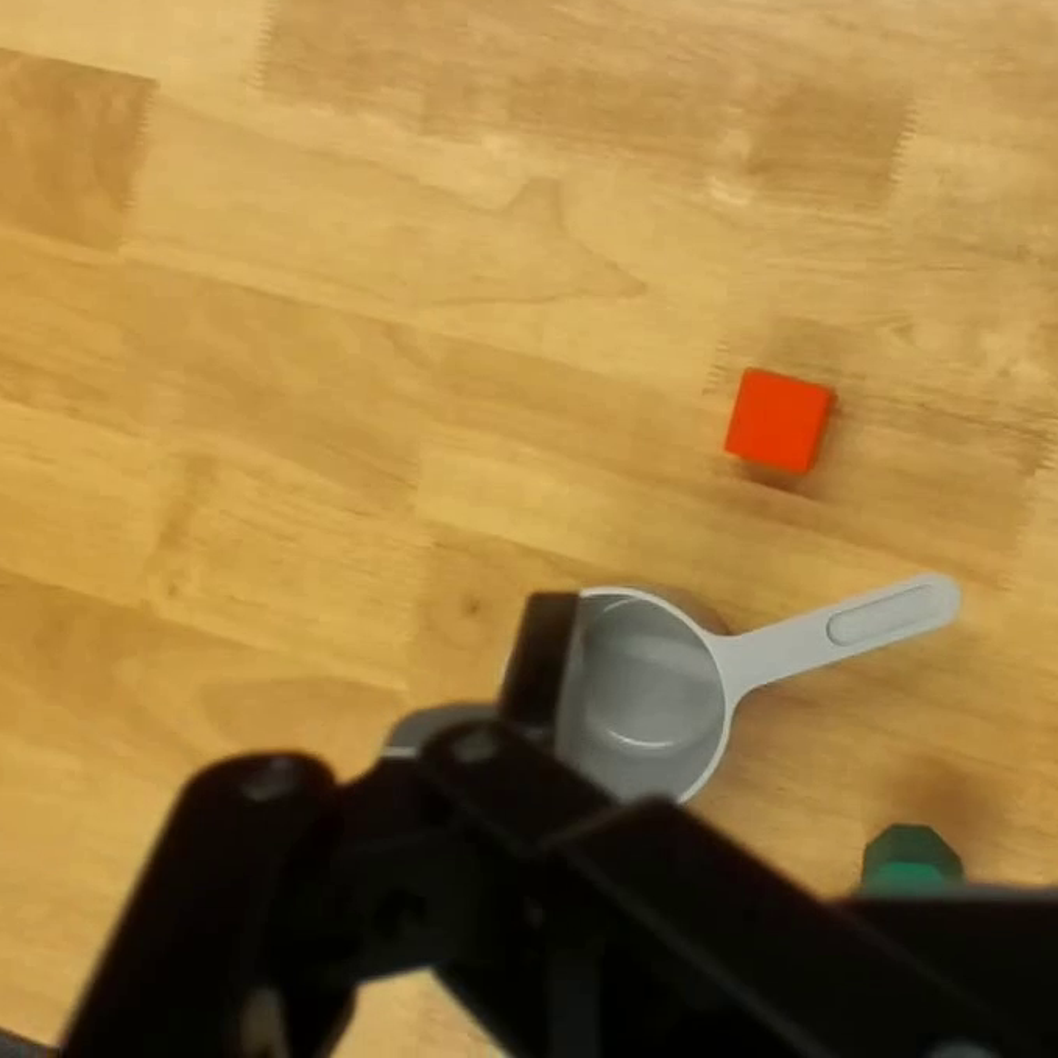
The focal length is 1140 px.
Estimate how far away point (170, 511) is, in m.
0.510
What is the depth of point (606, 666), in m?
0.470
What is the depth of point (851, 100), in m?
0.434
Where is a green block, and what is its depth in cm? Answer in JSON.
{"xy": [910, 854], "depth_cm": 42.1}
